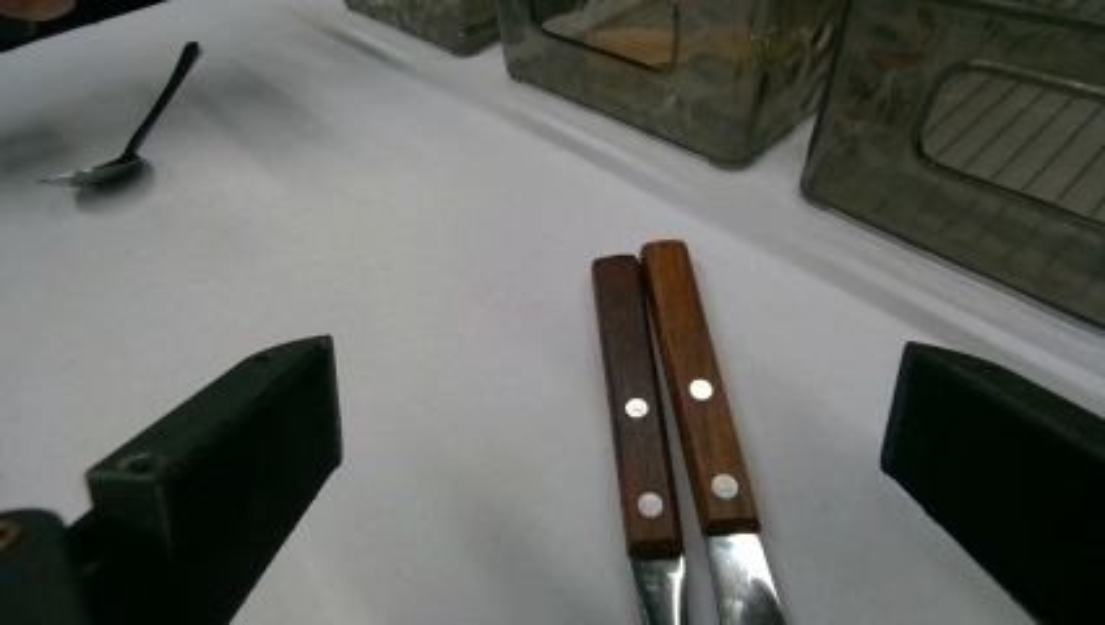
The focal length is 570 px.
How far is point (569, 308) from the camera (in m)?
0.187
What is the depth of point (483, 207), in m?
0.230
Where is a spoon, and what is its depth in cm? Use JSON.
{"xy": [95, 175], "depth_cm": 26.7}
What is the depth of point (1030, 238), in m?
0.159
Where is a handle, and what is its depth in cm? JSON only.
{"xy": [650, 506], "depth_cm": 13.0}
